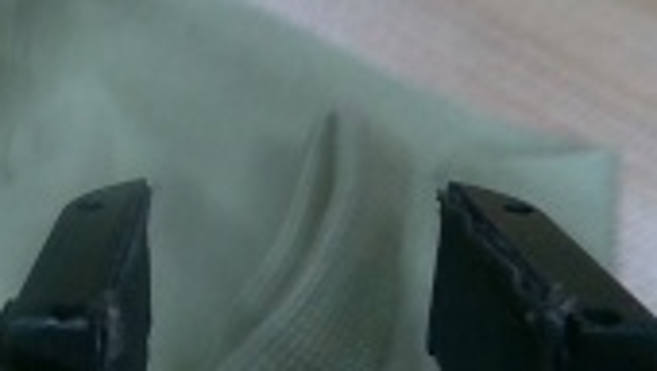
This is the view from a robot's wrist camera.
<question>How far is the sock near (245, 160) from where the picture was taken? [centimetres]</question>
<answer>11.4 cm</answer>
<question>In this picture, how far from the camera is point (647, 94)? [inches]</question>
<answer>5.4 in</answer>
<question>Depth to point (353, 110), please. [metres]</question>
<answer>0.126 m</answer>
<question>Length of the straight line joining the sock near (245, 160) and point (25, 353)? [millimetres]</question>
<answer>55 mm</answer>
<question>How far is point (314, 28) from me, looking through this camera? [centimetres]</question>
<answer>13.2 cm</answer>
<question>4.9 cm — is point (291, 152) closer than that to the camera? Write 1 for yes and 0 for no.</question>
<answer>0</answer>
